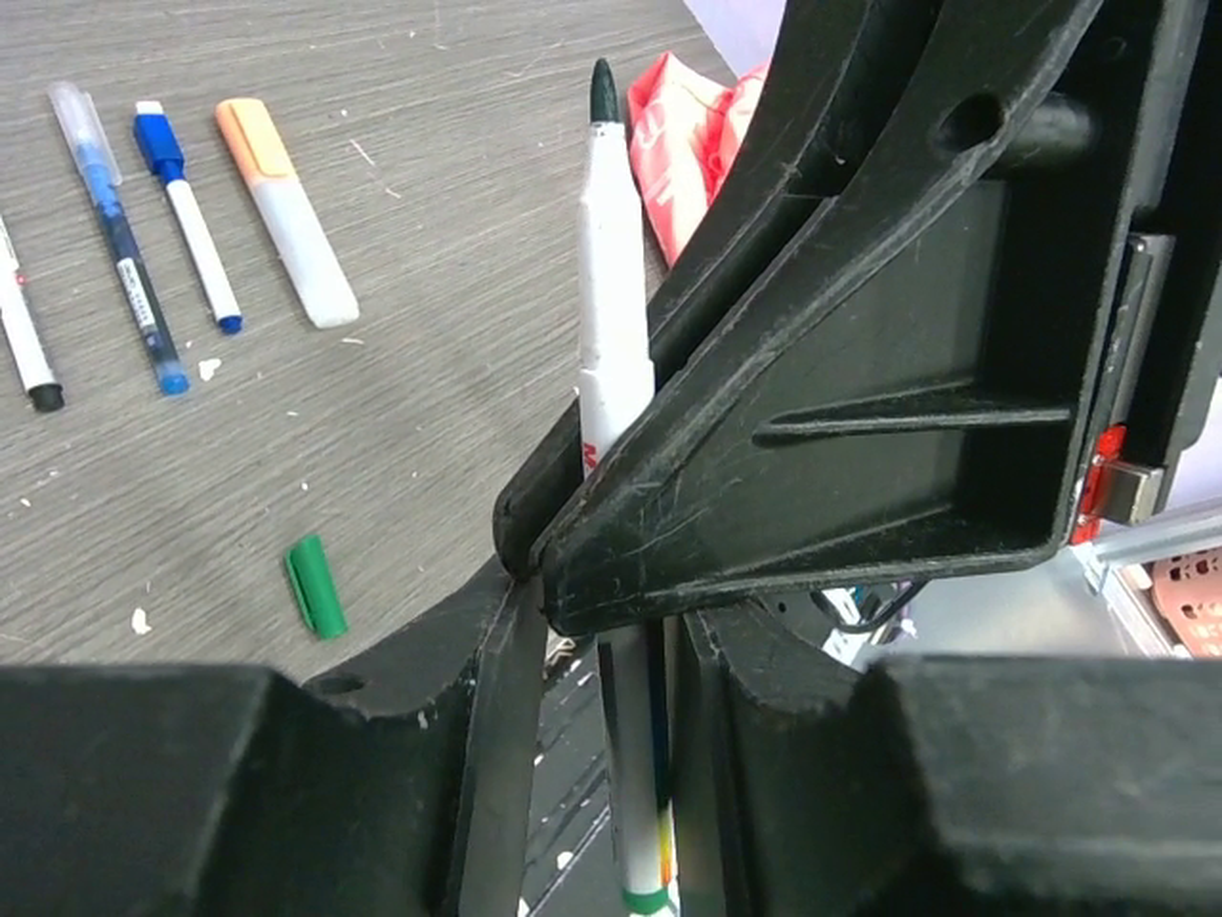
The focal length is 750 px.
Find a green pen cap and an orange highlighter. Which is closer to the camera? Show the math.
Green pen cap: pixel (312, 581), depth ≈ 29.9 cm
Orange highlighter: pixel (243, 119), depth ≈ 34.3 cm
Depths: 29.9 < 34.3
Closer: green pen cap
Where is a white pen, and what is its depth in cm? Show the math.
Position in the image: (155, 134)
Opposite edges: (140, 102), (239, 329)
Size in the image = √((239 - 140)² + (329 - 102)²) = 248 px
True size ≈ 11.1 cm
Depth = focal length · true size / size in the image = 750 · 11.1 / 248 = 33.6 cm
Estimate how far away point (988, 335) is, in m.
0.114
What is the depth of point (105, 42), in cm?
33.6
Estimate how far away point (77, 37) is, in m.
0.330
